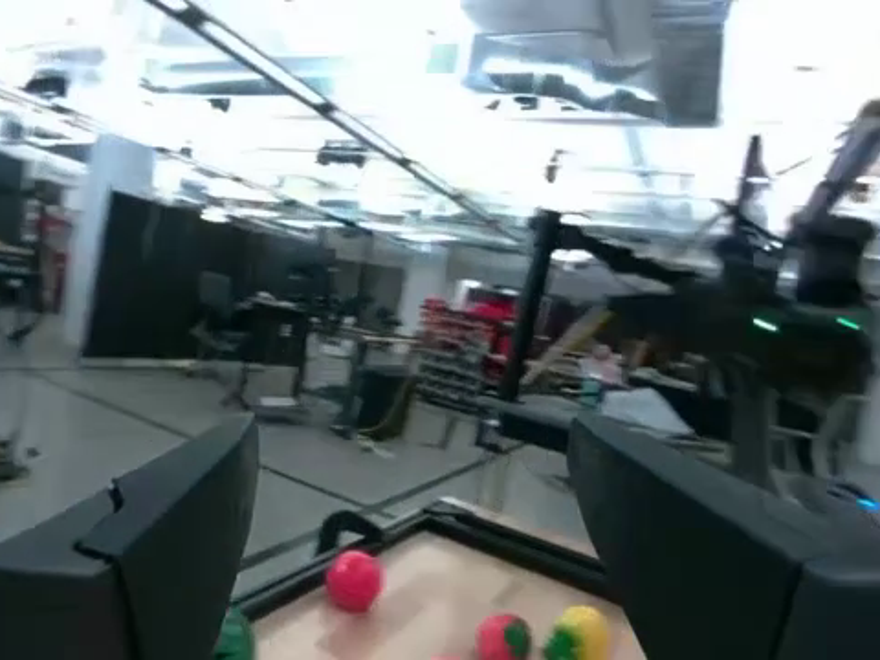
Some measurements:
camera range to the red fruit seen at (354, 571) (mm): 594
the red fruit seen at (354, 571) grasp width (mm): 53
